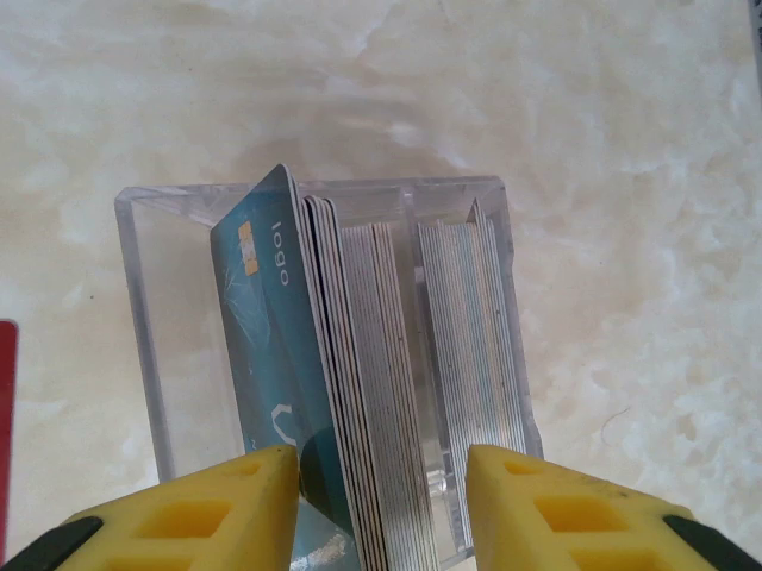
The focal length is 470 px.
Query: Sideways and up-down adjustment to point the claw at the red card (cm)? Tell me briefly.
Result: The move is 11.2cm to the left and 0.1cm up.
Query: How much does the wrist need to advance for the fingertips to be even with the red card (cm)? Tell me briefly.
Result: Estimated 5.1cm.
